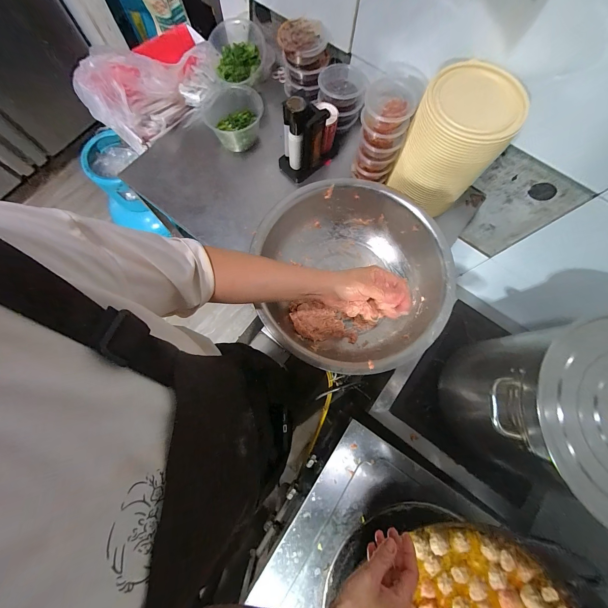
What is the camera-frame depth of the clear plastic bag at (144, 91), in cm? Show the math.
Edges: (72, 82), (217, 82)
Real span parallel to the image plane ≈ 37.3 cm
Span in the image = 217 - 72 = 145 px
Focal length ≈ 260 px
Depth = focal length * real span / span in the image = 260 * 37.3 / 145 = 66.9 cm
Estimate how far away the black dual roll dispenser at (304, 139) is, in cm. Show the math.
Edges: (303, 97), (297, 184)
Real span parallel to the image plane ≈ 19.2 cm
Span in the image = sqrt((303 - 297)^2 + (184 - 97)^2) = 87 px
Depth = focal length * real span / span in the image = 260 * 19.2 / 87 = 57.4 cm
